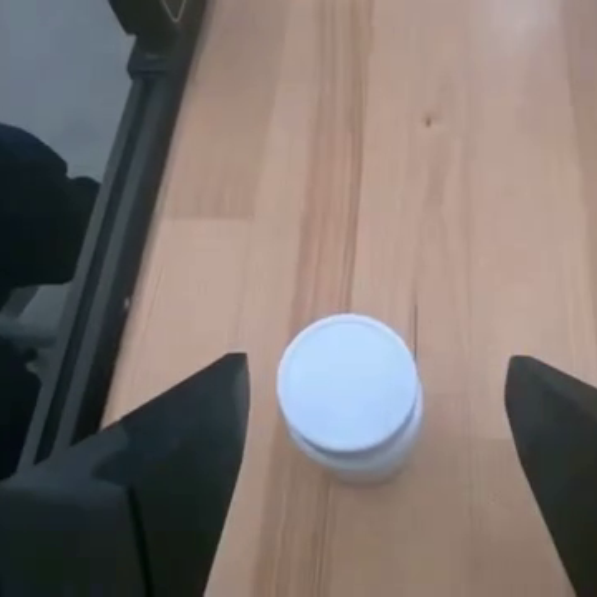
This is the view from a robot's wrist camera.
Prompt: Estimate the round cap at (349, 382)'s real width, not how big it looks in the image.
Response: Looks like 3.4 centimeters.

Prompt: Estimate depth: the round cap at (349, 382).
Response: Around 13.4 centimeters.

